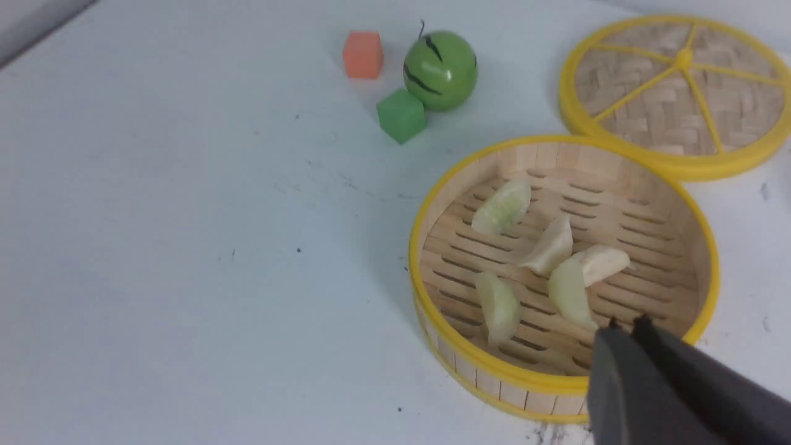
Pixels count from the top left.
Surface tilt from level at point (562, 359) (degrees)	6
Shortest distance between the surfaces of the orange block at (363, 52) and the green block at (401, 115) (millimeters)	70
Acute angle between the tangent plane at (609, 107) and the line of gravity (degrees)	79
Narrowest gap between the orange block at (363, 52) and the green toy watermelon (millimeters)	69
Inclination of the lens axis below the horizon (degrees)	53
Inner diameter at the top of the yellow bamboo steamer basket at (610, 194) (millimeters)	210
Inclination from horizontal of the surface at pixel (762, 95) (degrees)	14
